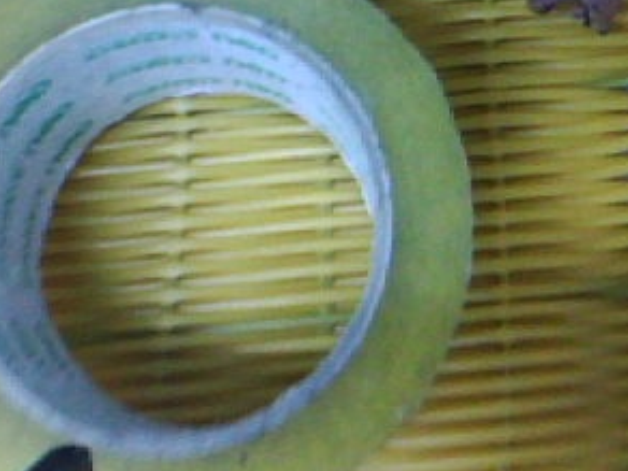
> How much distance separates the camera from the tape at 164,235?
Around 9.7 inches.
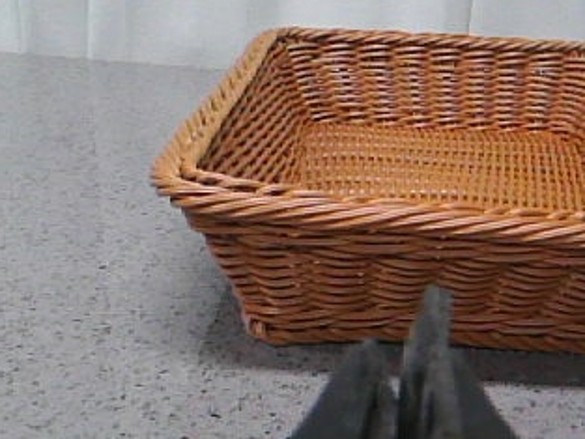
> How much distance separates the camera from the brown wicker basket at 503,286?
Around 12.2 inches.
